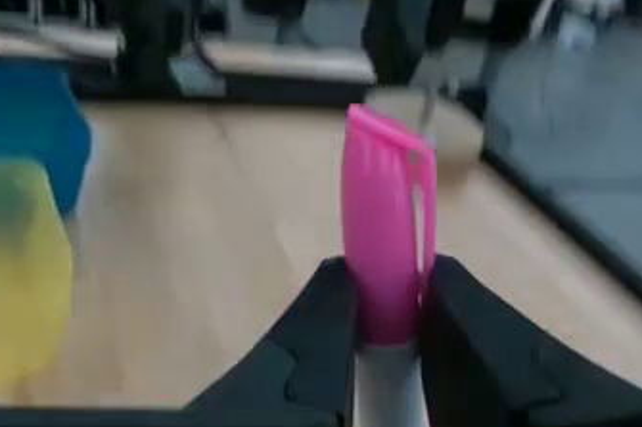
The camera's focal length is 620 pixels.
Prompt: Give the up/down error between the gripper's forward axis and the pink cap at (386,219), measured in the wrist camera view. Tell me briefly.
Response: Looks like 18 millimeters up.

